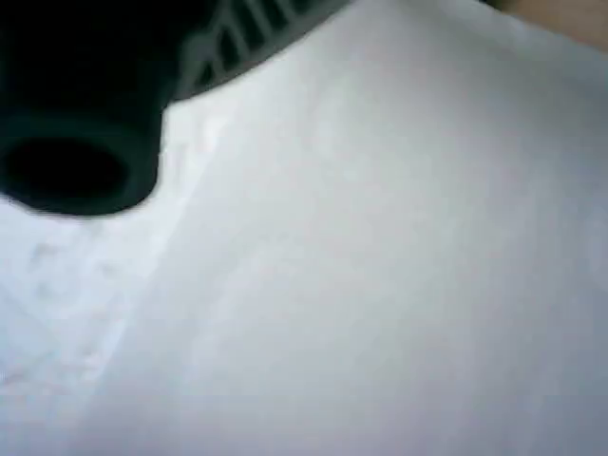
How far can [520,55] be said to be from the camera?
19.6 centimetres

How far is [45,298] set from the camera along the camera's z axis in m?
0.227

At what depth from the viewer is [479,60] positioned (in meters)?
0.196

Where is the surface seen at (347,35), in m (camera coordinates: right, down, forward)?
(0.022, -0.082, 0.191)

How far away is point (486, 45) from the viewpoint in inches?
7.64

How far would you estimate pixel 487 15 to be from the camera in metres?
0.190

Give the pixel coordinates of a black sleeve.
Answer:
[77, 142]

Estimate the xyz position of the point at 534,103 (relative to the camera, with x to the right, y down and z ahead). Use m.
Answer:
(0.110, -0.055, 0.203)

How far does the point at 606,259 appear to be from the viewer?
229 millimetres

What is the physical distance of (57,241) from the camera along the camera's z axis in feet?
0.713

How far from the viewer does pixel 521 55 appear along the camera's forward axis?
0.643 feet
